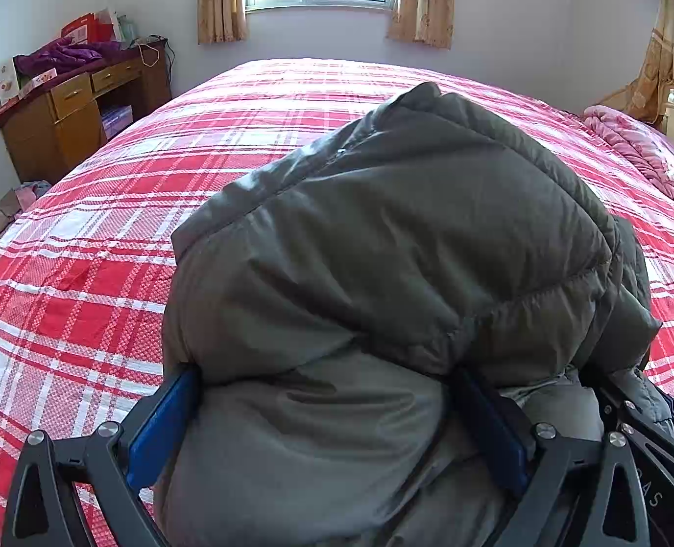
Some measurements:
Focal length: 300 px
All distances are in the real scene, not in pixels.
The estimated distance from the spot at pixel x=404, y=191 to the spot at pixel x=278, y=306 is 2.0 inches.
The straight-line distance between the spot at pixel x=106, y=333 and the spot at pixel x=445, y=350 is 7.2 inches.
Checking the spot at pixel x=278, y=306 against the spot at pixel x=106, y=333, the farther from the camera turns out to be the spot at pixel x=106, y=333.
